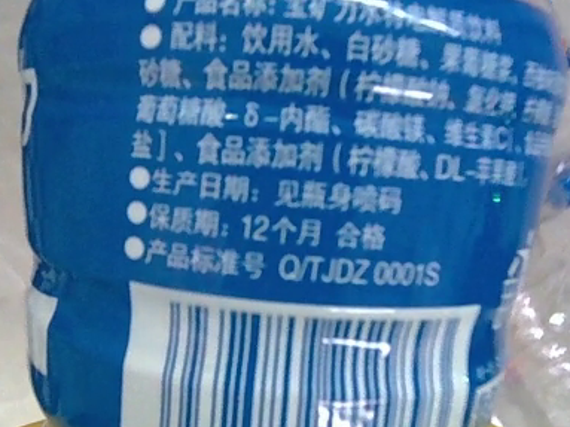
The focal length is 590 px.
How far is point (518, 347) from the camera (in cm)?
33.4
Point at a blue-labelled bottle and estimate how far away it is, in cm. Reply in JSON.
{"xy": [296, 76], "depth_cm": 5.5}
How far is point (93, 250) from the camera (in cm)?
6.3
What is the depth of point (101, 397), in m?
0.062
